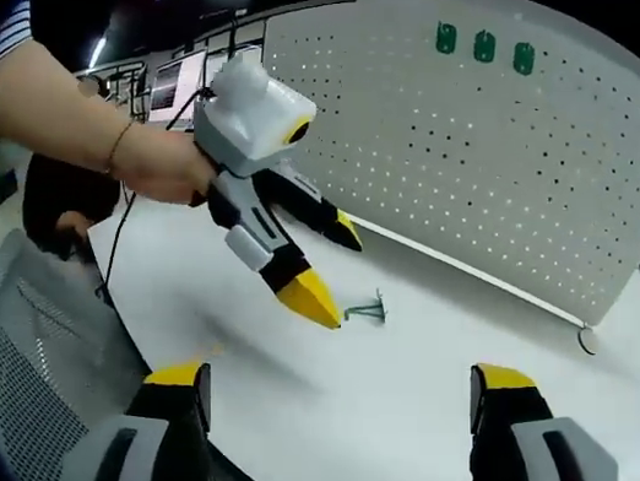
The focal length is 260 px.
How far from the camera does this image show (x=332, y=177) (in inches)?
17.22

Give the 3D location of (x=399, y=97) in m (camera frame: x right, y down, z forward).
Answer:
(0.106, -0.198, 0.306)

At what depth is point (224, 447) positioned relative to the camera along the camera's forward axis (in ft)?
0.473

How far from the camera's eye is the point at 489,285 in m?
0.321

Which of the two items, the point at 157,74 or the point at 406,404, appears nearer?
the point at 406,404

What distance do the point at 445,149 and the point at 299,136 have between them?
0.215m

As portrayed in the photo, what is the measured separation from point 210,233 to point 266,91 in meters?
0.297

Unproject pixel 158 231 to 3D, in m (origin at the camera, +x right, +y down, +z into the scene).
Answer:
(-0.284, -0.017, 0.392)

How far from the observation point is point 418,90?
28.4 cm

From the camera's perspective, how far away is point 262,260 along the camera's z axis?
149mm

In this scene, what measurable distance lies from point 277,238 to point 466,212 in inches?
10.86

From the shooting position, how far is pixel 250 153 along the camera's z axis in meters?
0.158

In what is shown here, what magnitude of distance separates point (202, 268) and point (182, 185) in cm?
17.1

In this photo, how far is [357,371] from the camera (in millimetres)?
215

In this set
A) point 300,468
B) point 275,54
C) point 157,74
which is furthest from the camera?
point 157,74

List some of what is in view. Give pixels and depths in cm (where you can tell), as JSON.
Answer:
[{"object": "pegboard", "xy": [518, 152], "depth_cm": 23.6}, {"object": "green hook", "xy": [369, 309], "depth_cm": 28.0}, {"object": "mesh chair", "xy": [41, 350]}, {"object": "black cable", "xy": [113, 252]}]

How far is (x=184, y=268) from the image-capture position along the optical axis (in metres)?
0.320

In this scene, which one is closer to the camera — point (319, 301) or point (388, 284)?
point (319, 301)
